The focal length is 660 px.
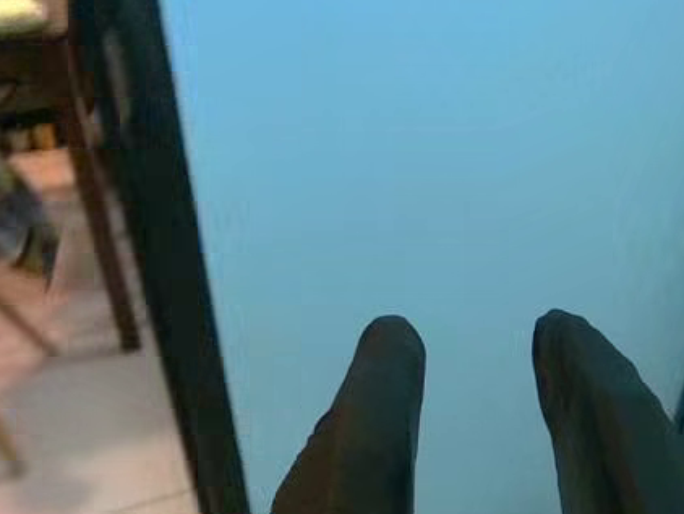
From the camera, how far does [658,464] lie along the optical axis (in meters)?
0.066

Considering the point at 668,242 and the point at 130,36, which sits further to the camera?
the point at 668,242

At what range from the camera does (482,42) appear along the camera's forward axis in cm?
32.3

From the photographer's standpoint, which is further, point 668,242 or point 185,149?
point 668,242

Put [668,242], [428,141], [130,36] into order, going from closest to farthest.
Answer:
[130,36] < [428,141] < [668,242]

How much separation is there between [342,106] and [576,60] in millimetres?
133

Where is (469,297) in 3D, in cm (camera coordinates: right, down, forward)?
(7.7, 2.5, 40.0)

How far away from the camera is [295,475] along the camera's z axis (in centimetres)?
7.1

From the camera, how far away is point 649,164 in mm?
399

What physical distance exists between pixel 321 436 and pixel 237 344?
294mm

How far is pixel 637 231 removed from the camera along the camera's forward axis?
1.393ft

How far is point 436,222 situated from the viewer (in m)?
0.363

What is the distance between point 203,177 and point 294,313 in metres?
0.091

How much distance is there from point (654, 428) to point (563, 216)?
34.3cm

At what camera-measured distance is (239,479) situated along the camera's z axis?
41.7 cm

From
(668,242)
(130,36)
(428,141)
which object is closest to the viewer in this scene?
(130,36)

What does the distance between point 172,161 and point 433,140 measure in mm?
126

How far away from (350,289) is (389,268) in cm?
2.4

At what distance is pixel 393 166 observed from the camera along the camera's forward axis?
13.22 inches

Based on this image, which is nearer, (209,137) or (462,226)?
(209,137)

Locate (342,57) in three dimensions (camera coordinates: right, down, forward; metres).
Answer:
(0.001, -0.090, 0.303)

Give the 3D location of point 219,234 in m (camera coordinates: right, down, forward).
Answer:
(-0.058, -0.011, 0.325)

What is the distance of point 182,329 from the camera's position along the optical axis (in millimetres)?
355
